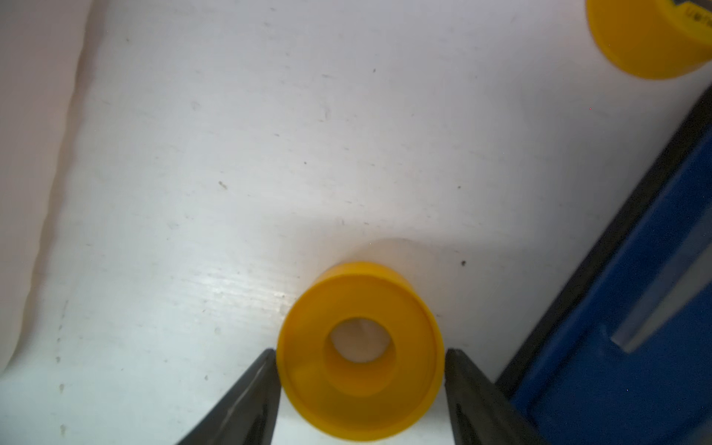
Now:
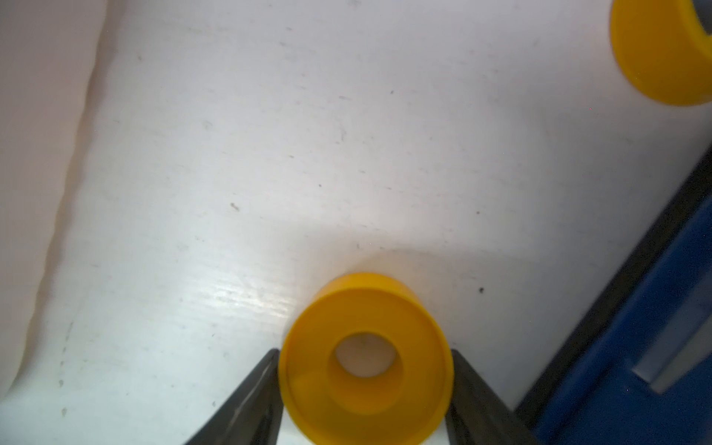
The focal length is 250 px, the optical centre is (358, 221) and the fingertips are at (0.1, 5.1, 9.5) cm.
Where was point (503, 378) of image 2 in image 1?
[487, 350]
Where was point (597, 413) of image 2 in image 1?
[573, 377]
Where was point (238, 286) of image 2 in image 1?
[227, 263]
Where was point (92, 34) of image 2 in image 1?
[79, 14]
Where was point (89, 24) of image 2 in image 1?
[76, 4]
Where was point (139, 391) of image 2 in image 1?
[133, 366]
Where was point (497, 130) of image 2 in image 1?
[478, 107]
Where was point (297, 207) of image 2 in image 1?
[283, 185]
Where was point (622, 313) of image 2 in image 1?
[598, 282]
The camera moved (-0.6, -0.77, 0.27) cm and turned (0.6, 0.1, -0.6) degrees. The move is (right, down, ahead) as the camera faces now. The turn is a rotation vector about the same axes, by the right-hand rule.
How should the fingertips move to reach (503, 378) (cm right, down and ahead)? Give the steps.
Same point in image 1: (487, 350)
Lens distortion: small
With the camera's turn undone = (487, 350) rotated by (-0.6, -0.1, 0.6) degrees = (486, 355)
Parallax in y = 355 - 378 = -23 px
Pixels from centre = 355 - 221 = 134 px
Depth = (focal length × move down - pixels from centre × move ahead) / parallax = (250 × (-0.77) - 134 × 0.27) / (-23) = (-192.5 - 36.18) / (-23) = -228.68 / (-23) = 9.9 cm
Right of the camera ≈ 5.8 cm
Down from the camera ≈ 5.8 cm
From the fingertips = (right, down, depth) - fingertips = (5.8, 5.8, 9.9) - (0.1, 5.1, 9.5) = (5.7, 0.7, 0.4) cm
Between the fingers? no
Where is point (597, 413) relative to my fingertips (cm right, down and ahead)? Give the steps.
Same point in image 1: (573, 377)
Lens distortion: small
With the camera's turn undone = (573, 377) rotated by (-0.6, -0.1, 0.6) degrees = (572, 383)
Parallax in y = 383 - 413 = -30 px
Pixels from centre = 383 - 221 = 162 px
Depth = (focal length × move down - pixels from centre × move ahead) / parallax = (250 × (-0.77) - 162 × 0.27) / (-30) = (-192.5 - 43.74) / (-30) = -236.24 / (-30) = 7.9 cm
Right of the camera ≈ 7.5 cm
Down from the camera ≈ 5.7 cm
From the fingertips = (right, down, depth) - fingertips = (7.5, 5.7, 7.9) - (0.1, 5.1, 9.5) = (7.4, 0.6, -1.6) cm
Between the fingers? no
